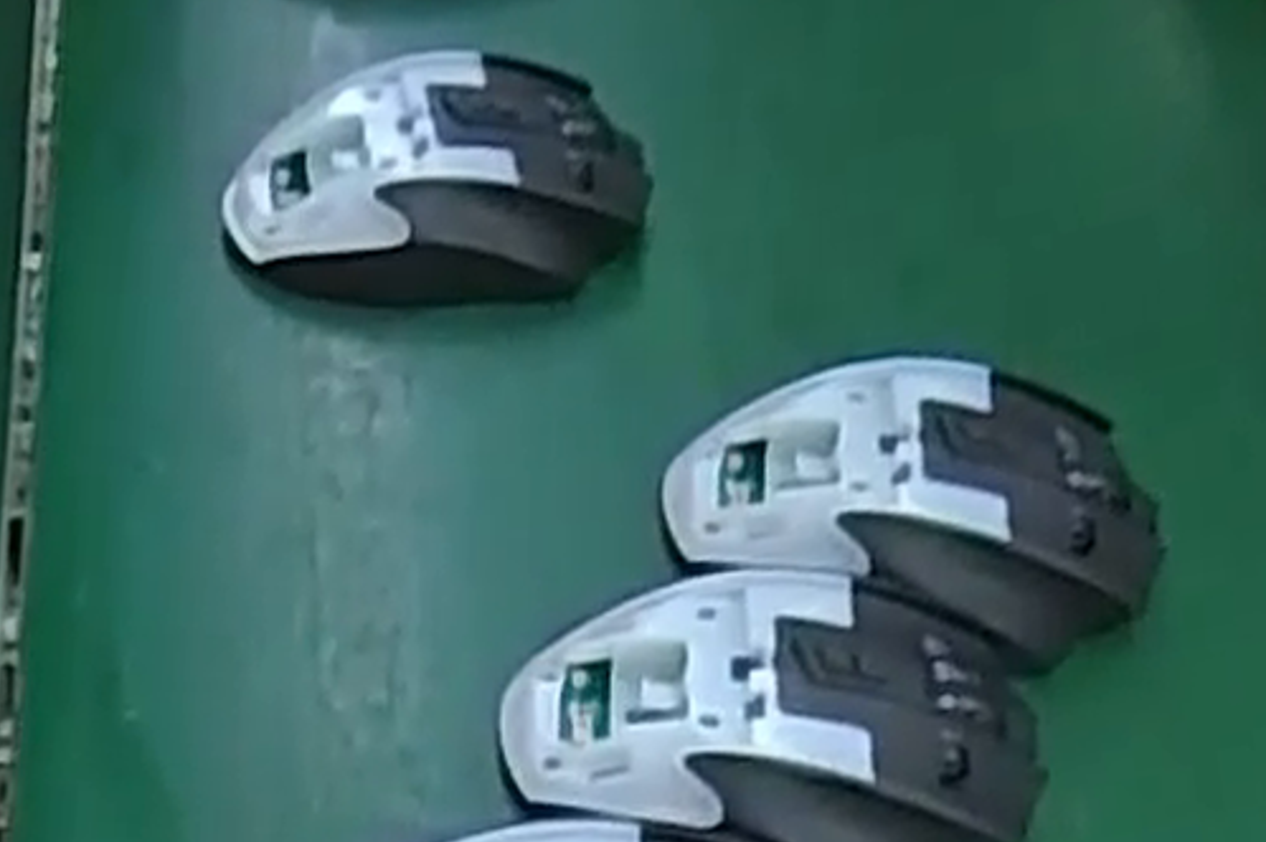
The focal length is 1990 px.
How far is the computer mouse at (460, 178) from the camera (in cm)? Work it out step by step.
Opposite edges: (221, 192), (651, 192)
Physical size ≈ 12.0 cm
Size in the image = 651 - 221 = 430 px
Distance from the camera = focal length · physical size / size in the image = 1990 · 12.0 / 430 = 55.5 cm
